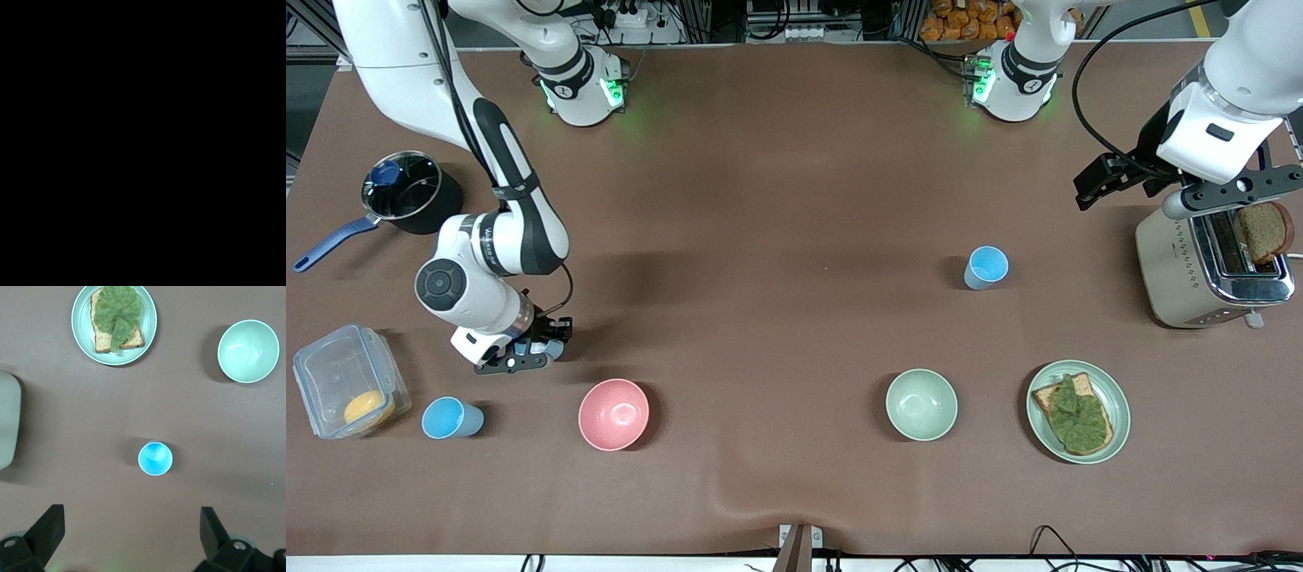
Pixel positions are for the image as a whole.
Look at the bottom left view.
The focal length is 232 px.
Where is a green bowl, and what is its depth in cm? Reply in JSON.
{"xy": [248, 350], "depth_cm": 54.5}
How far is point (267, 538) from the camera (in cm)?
63.7
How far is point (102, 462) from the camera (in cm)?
61.2
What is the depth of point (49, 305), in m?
0.551
